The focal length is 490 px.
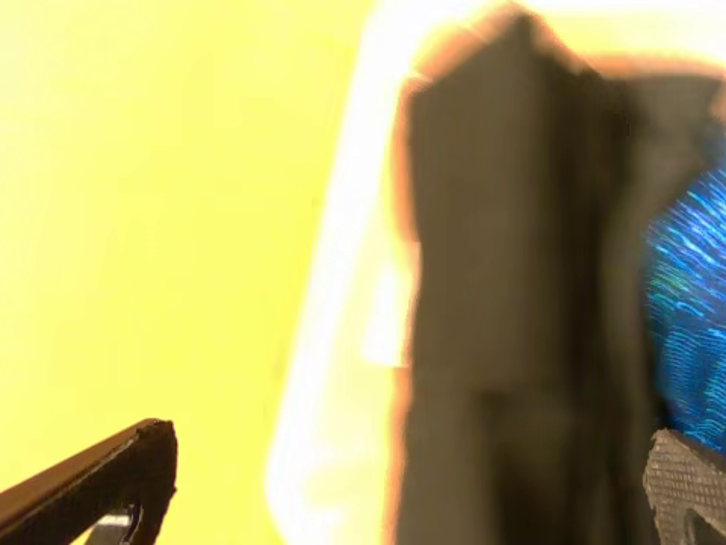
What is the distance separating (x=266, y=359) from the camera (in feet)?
1.84

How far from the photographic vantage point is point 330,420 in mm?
284

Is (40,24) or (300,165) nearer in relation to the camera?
(40,24)

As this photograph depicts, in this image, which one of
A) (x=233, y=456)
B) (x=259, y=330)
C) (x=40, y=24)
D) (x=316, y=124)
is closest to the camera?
(x=40, y=24)

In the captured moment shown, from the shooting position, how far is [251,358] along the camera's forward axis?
0.55m

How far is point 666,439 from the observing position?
0.277 feet

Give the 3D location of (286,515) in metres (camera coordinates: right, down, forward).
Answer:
(-0.041, 0.131, 0.269)

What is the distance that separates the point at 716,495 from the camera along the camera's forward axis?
7.0cm

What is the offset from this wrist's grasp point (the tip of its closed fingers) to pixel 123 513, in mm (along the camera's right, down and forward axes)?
(-48, 6, -10)

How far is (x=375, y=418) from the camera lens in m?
0.30

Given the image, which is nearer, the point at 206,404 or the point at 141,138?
the point at 141,138

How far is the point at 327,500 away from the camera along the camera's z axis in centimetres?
27.2

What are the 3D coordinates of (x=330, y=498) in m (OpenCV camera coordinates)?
(-0.017, 0.125, 0.274)

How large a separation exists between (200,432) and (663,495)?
53.9 centimetres

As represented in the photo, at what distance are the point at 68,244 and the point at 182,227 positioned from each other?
0.284 ft

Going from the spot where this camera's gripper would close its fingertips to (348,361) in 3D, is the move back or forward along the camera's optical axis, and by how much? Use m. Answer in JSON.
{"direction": "forward", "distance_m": 0.183}

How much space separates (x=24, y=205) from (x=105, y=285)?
0.284 feet

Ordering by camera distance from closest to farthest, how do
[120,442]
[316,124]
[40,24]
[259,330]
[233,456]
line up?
[120,442], [40,24], [316,124], [259,330], [233,456]

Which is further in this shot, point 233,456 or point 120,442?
point 233,456

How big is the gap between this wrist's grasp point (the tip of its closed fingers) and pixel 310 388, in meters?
0.19

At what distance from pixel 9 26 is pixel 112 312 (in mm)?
227

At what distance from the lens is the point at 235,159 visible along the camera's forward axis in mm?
457

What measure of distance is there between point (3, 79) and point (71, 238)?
0.12 meters

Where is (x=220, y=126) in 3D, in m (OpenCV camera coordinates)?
(-0.123, -0.127, 0.439)

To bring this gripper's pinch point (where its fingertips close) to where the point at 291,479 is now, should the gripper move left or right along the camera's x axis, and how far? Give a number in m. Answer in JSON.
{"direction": "left", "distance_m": 0.047}

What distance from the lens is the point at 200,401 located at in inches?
21.21
